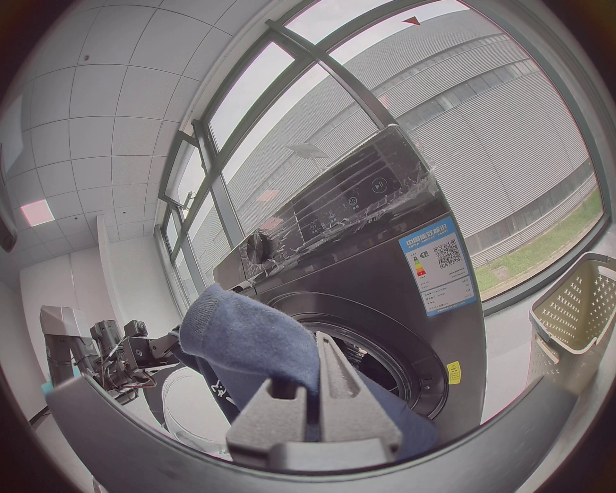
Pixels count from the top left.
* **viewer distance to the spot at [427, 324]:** 7.4 inches
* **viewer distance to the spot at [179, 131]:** 59.4 inches
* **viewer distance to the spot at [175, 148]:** 66.2 inches
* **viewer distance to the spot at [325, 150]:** 39.7 inches
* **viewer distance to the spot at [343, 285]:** 9.9 inches
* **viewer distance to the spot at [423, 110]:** 24.6 inches
